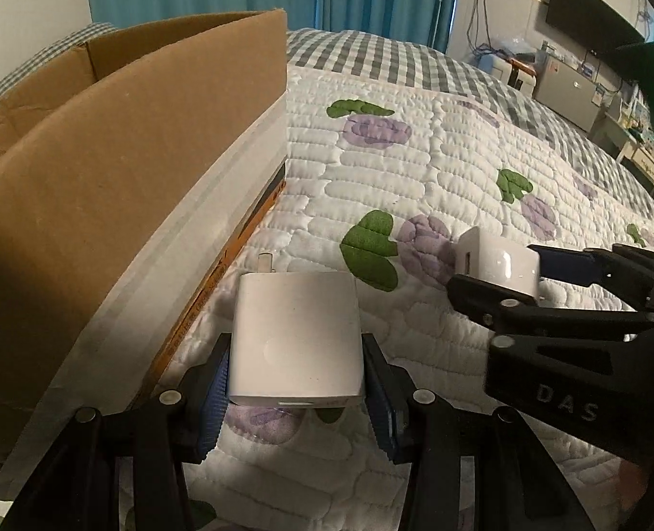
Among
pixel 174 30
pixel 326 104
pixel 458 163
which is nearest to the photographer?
pixel 174 30

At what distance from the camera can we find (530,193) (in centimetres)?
18.9

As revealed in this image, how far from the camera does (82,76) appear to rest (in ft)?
0.440

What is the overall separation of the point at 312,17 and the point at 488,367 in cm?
224.5

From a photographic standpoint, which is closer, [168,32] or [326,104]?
[168,32]

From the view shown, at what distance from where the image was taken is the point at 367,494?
0.099 meters

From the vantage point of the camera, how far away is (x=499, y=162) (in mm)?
190

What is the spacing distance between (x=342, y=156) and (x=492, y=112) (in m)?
0.161

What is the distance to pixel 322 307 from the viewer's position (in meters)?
0.107

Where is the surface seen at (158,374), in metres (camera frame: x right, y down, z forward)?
(-0.069, 0.046, 0.103)

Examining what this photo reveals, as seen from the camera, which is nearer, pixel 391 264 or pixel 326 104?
pixel 391 264

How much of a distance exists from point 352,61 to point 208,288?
0.271 meters

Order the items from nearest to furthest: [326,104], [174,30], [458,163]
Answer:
[174,30], [458,163], [326,104]

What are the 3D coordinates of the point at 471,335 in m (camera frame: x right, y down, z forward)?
(0.077, 0.036, 0.140)

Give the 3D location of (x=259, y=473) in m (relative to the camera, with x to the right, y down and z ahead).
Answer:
(-0.026, 0.086, 0.098)

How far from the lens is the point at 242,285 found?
0.366 feet

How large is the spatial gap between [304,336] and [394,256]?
0.074m

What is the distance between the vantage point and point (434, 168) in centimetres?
17.7

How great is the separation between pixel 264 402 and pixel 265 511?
5.3cm

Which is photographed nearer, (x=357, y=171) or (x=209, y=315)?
(x=209, y=315)

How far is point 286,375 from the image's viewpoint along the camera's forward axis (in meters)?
0.093

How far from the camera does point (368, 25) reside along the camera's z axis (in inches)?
59.55
